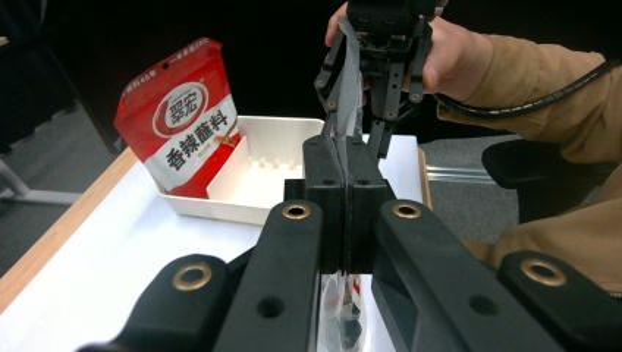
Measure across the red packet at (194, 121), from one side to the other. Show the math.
Real size ~ 14.9 cm
Edge pixels: (140, 158), (230, 98)
Size in pixels = sqrt((230 - 140)**2 + (158 - 98)**2) = 108 px
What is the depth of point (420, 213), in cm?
7.6
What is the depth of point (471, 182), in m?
1.392
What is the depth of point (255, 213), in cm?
41.4
